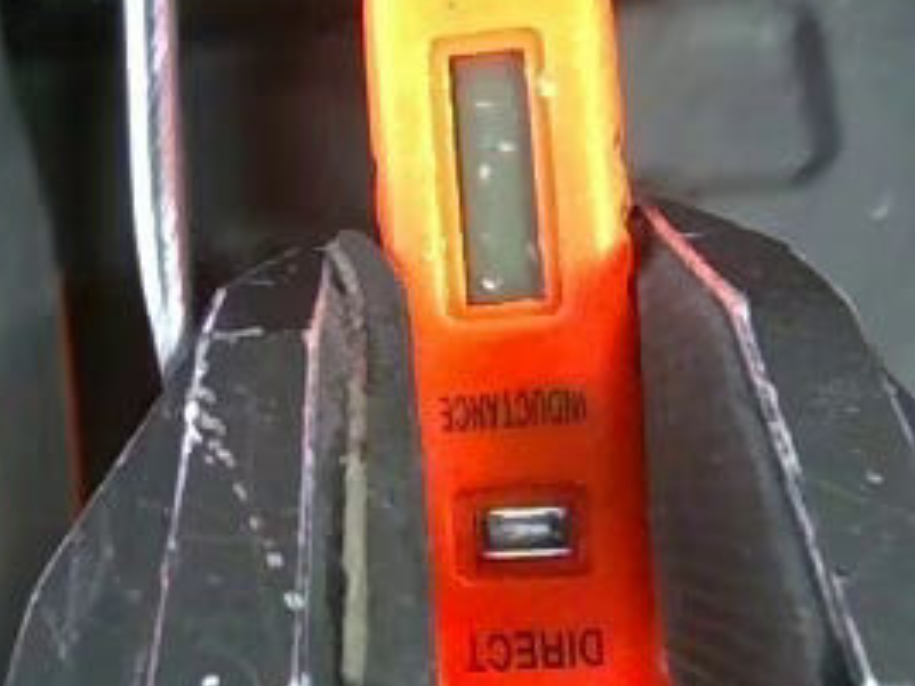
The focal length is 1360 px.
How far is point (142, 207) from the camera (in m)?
0.108
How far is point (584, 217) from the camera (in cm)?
9.3
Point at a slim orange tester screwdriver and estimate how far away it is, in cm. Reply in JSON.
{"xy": [478, 70], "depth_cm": 9.5}
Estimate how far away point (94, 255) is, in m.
0.110
